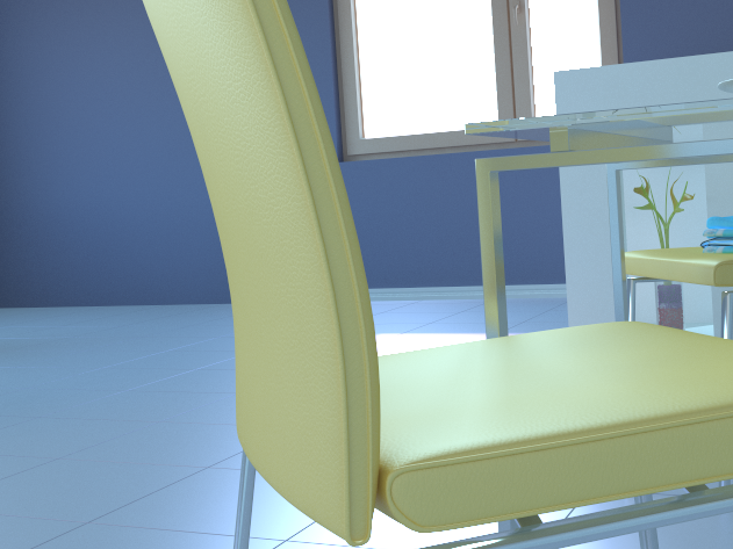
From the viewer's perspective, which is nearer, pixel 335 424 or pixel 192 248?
pixel 335 424

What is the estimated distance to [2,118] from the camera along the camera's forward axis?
619cm

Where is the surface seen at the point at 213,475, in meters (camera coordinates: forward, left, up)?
(2.04, 0.30, -0.39)

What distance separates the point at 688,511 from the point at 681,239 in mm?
2239

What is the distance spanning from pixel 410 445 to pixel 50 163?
582 cm

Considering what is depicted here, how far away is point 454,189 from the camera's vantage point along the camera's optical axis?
4973mm

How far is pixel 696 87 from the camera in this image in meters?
2.35

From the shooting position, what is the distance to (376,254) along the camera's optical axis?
519 centimetres

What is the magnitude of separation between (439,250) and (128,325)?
1523mm

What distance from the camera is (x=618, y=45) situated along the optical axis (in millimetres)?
4626

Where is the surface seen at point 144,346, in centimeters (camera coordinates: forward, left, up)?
(406, 86, -28)

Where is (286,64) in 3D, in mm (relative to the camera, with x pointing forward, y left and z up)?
(550, 43, 113)

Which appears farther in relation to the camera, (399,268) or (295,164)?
(399,268)

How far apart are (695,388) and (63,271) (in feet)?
18.9

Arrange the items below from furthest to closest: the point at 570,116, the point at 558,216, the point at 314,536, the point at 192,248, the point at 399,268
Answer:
the point at 192,248 → the point at 399,268 → the point at 558,216 → the point at 314,536 → the point at 570,116

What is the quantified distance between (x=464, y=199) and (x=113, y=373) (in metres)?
2.12

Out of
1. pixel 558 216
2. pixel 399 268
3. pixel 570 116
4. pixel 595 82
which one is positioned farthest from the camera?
pixel 399 268

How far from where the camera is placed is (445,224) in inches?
197

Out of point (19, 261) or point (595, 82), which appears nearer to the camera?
point (595, 82)

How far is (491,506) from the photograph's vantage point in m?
0.58

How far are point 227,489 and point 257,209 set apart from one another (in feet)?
4.56

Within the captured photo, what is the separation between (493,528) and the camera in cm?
159

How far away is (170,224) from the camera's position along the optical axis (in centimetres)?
573
